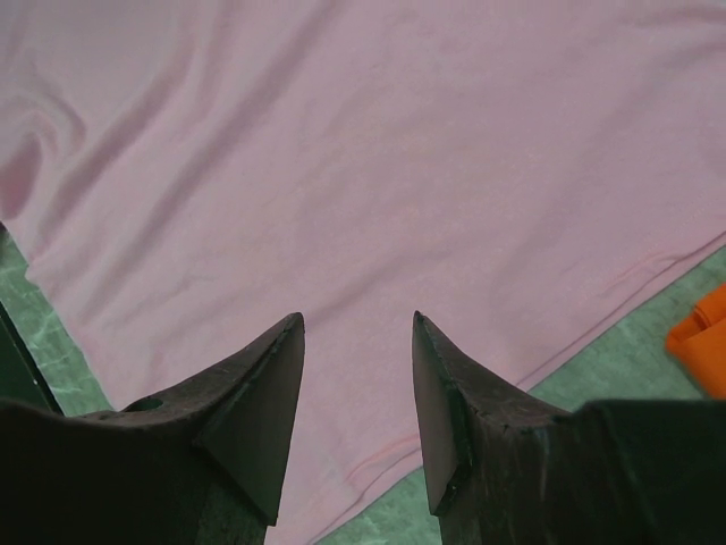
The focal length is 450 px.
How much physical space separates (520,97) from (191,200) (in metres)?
0.234

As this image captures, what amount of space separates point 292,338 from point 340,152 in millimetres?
192

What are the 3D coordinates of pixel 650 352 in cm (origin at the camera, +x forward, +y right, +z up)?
(25.0, 15.7, -4.7)

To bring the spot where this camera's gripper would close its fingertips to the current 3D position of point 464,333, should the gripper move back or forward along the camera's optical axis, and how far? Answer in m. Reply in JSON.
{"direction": "forward", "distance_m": 0.126}

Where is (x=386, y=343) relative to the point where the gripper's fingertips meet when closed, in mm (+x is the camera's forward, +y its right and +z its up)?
(139, 14, -29)

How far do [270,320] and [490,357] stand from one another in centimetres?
14.8

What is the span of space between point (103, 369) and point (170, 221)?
130 mm

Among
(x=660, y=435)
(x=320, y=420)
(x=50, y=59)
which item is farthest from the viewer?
(x=50, y=59)

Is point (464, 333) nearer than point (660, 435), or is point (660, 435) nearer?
point (660, 435)

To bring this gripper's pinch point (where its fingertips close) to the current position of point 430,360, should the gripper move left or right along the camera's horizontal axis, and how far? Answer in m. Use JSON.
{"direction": "right", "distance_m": 0.019}

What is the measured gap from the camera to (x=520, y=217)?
266 mm

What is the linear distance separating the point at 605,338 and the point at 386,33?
0.231 meters

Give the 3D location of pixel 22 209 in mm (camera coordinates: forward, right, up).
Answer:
(366, -290, 50)

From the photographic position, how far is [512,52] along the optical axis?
26.6cm

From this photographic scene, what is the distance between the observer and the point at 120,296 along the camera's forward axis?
1.120 ft

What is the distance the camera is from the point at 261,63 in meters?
0.308

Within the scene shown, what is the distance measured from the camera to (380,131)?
287 mm

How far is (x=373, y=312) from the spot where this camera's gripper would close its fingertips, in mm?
141

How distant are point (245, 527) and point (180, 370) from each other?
0.887ft

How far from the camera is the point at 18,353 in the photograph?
36.9 centimetres

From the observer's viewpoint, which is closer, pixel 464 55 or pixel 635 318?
pixel 635 318

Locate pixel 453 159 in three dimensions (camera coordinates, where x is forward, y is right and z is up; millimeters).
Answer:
(276, 50, 68)

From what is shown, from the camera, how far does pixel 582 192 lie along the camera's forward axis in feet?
0.843

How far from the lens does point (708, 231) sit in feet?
0.789

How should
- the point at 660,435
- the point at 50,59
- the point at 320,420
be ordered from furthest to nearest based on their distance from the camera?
the point at 50,59
the point at 320,420
the point at 660,435

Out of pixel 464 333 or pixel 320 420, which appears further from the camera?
pixel 320 420

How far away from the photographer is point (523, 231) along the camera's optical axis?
0.872 feet
